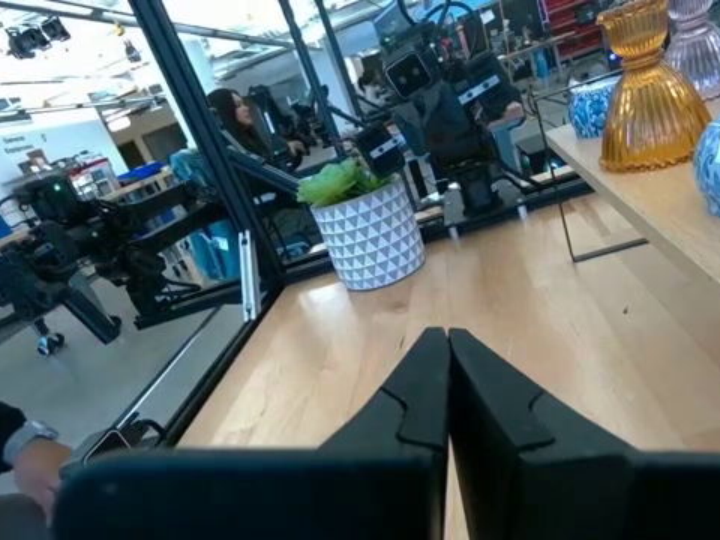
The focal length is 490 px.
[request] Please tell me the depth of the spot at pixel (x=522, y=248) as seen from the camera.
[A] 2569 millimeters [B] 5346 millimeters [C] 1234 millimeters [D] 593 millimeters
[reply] [D]
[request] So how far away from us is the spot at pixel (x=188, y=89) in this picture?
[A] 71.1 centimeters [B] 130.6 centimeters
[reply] [A]
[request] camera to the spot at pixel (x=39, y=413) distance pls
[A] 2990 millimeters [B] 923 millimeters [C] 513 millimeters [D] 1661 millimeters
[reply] [A]
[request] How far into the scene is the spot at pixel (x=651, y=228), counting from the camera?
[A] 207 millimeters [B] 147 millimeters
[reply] [A]
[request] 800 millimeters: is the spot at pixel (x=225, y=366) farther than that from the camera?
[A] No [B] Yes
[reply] [A]
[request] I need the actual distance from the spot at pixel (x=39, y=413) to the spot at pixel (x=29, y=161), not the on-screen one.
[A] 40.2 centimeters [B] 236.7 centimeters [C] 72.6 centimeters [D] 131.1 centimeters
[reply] [B]
